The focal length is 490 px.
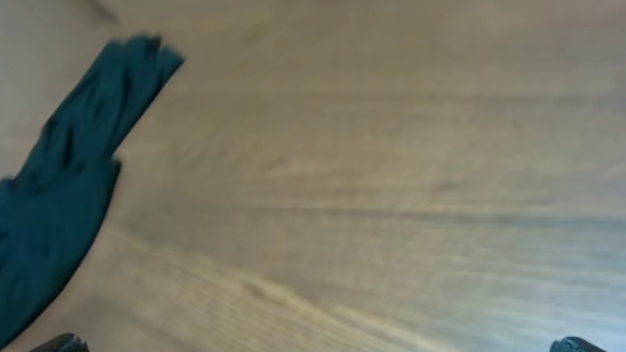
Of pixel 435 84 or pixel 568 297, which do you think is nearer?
pixel 568 297

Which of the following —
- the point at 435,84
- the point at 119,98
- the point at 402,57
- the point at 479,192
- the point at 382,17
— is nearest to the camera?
the point at 479,192

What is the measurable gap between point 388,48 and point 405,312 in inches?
11.39

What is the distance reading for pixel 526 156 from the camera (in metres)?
0.367

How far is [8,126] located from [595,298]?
951 millimetres

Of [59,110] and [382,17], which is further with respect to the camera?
[59,110]

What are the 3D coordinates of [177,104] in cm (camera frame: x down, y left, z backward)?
(-9.6, 18.1, -65.4)

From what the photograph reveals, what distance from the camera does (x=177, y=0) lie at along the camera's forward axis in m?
0.788

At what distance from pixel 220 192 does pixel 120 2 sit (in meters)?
0.549

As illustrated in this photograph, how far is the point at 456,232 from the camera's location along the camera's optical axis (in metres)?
0.359

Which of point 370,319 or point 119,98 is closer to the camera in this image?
point 370,319

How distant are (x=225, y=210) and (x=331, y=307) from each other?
0.558 ft

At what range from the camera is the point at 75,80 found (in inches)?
34.13

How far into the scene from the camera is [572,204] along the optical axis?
1.082ft

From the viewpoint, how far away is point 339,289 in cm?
37.8

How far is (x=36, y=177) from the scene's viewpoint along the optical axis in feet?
2.263

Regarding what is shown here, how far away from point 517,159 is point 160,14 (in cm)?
69.3

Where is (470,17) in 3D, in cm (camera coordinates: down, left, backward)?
(-15.8, -15.7, -48.3)

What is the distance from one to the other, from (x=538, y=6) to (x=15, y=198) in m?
0.707

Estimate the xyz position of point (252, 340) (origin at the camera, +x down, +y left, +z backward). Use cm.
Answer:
(13.3, 4.9, -38.9)

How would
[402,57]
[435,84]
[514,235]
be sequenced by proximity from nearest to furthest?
[514,235] < [435,84] < [402,57]

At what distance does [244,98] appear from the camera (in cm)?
58.9

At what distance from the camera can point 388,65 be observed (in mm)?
501
